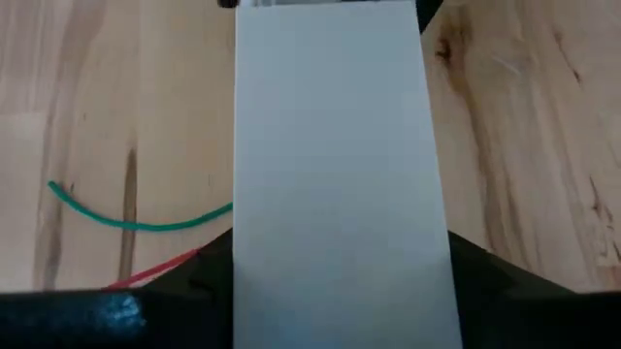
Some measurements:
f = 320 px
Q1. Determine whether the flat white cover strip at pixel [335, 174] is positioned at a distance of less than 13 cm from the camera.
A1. Yes.

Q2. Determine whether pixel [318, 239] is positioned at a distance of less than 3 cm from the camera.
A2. No.

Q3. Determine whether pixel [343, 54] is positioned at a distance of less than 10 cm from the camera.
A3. Yes.

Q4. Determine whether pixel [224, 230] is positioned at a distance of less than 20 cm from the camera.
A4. Yes.

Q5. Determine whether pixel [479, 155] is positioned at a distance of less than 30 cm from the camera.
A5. Yes.

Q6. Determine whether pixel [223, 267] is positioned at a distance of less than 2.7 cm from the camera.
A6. No.

